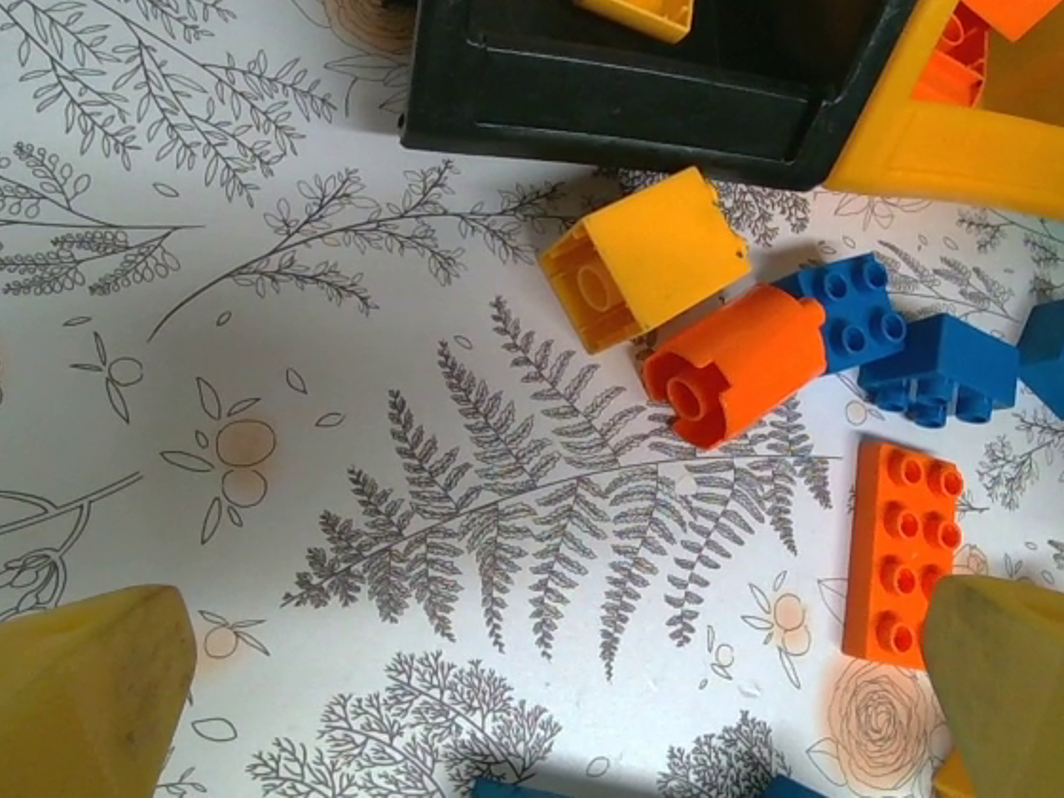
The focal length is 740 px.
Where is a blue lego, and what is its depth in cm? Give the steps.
Pixel: (863, 328)
Edge pixels: (826, 266), (862, 364)
Span in pixels = √((862 − 826)² + (364 − 266)²) = 104 px
Physical span ≈ 3.1 cm
Depth = focal length × physical span / span in pixels = 740 × 3.1 / 104 = 22.1 cm
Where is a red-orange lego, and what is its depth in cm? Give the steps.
Pixel: (905, 531)
Edge pixels: (894, 664), (914, 451)
Span in pixels = √((914 − 894)² + (664 − 451)²) = 214 px
Physical span ≈ 6.2 cm
Depth = focal length × physical span / span in pixels = 740 × 6.2 / 214 = 21.4 cm
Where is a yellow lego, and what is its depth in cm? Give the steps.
Pixel: (657, 253)
Edge pixels: (561, 303), (723, 217)
Span in pixels = √((723 − 561)² + (303 − 217)²) = 183 px
Physical span ≈ 4.9 cm
Depth = focal length × physical span / span in pixels = 740 × 4.9 / 183 = 19.8 cm
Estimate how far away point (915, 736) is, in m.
0.219
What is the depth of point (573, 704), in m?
0.185
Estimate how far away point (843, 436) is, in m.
0.232
